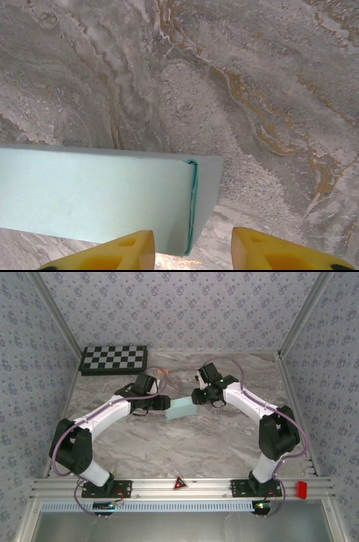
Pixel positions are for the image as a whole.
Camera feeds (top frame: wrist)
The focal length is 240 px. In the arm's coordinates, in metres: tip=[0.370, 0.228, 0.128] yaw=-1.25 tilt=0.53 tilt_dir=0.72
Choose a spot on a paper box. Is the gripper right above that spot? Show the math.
Paper box: at (91, 195)
Going straight down, the gripper lands at: (195, 236)
Gap right in the image ≈ -0.047 m
Gap up in the image ≈ 0.016 m
Image right, in the arm's axes = (cos(yaw), sin(yaw)) = (cos(-1.25), sin(-1.25)) = (0.315, -0.949)
Image up, in the arm's axes = (-sin(yaw), cos(yaw)) = (0.949, 0.315)
Move = gap right · image right + gap up · image up = -0.047 · (0.315, -0.949) + 0.016 · (0.949, 0.315) = (0.000, 0.050) m
Target = tip + move = (0.370, 0.228) + (0.000, 0.050) = (0.370, 0.278) m
Distance to move = √(0.000² + 0.050²) = 0.050 m
Lined up (within 0.02 m)? 0.050 ≥ 0.02, so no
